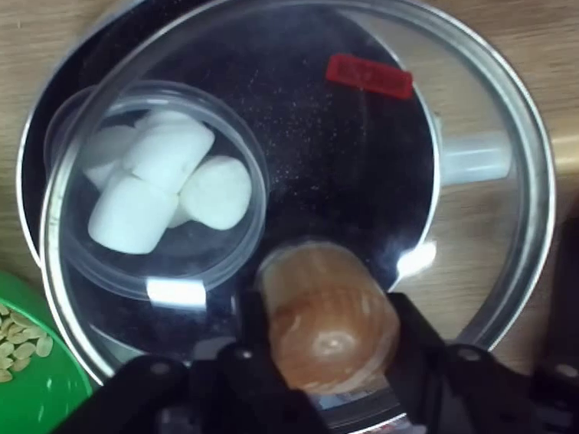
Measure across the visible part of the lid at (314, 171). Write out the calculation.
Physical span: about 15.9 cm
Edges: (47, 195), (549, 151)
Span in pixels = sqrt((549 - 47)^2 + (195 - 151)^2) = 504 px
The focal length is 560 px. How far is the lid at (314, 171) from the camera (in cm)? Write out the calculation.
Depth = focal length * physical span / span in pixels = 560 * 15.9 / 504 = 17.7 cm
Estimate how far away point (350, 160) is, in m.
0.185
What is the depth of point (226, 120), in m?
0.179
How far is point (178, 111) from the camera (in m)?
0.175
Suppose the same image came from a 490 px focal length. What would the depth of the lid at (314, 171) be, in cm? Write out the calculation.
Depth = focal length * physical span / span in pixels = 490 * 15.9 / 504 = 15.5 cm
